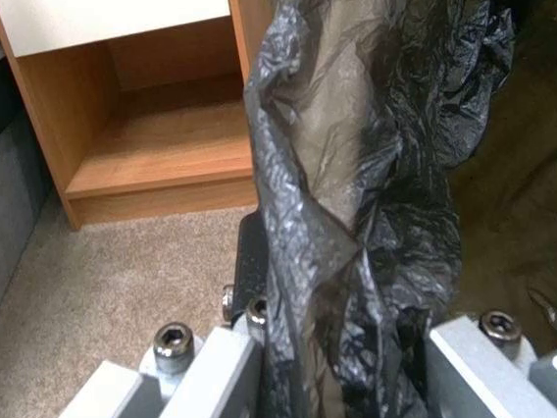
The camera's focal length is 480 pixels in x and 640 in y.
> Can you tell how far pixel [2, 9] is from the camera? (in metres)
Its depth is about 0.657 m.
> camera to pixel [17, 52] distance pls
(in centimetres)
Its depth is about 68.7 cm.
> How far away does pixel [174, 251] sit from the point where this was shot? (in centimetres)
Roughly 76.0 cm from the viewpoint.
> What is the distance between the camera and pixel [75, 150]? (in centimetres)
Around 83.6 cm.
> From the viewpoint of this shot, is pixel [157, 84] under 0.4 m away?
No
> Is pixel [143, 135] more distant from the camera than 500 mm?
Yes
